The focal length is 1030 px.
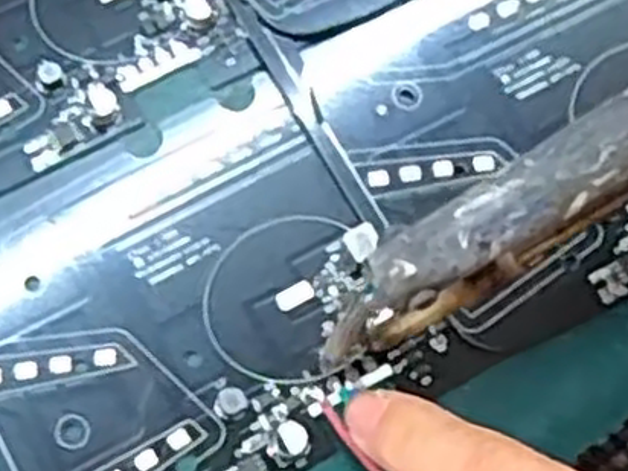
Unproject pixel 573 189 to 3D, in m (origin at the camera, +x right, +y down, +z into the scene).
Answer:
(0.041, -0.007, 0.171)

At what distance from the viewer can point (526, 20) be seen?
0.237 meters

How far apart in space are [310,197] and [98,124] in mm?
48

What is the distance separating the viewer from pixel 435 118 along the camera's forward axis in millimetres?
227

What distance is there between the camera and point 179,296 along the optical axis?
8.21 inches

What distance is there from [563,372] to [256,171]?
75 mm

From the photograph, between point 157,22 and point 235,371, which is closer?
point 235,371

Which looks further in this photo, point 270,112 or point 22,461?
point 270,112

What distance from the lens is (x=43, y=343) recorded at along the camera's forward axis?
0.202 metres

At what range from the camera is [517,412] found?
21.2cm

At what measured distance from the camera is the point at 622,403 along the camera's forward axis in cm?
21.5

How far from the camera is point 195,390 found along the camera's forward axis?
20.4 cm

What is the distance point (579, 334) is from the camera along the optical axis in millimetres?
219

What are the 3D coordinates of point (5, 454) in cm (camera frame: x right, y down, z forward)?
(-6.0, 4.3, 19.4)

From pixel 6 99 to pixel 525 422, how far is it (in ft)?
0.415

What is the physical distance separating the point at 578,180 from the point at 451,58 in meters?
0.070

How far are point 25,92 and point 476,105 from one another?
9.7cm

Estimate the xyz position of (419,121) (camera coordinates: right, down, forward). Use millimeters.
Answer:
(22, -24, 226)

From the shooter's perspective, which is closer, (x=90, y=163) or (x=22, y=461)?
(x=22, y=461)

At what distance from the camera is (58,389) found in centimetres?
19.9
